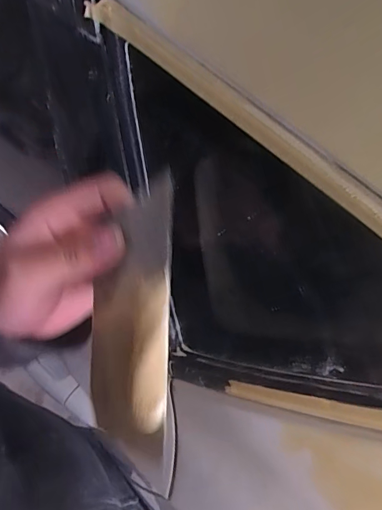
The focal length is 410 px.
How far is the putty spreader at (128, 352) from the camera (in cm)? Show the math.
Endpoints: (165, 168), (167, 496)
True size: about 18.1 cm
Size in the image = sqrt((167 - 165)^2 + (496 - 168)^2) = 328 px
Depth = focal length * true size / size in the image = 410 * 18.1 / 328 = 22.6 cm
